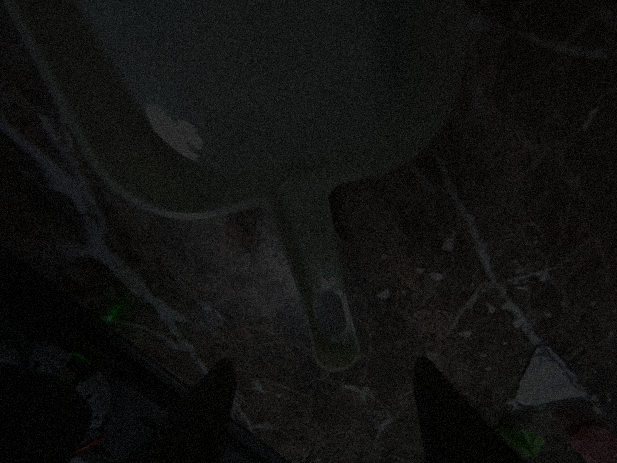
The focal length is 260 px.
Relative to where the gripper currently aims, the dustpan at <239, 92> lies 2.9 centimeters left and 8.5 centimeters up.
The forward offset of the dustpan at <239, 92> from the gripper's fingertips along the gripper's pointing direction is 4.7 centimeters.
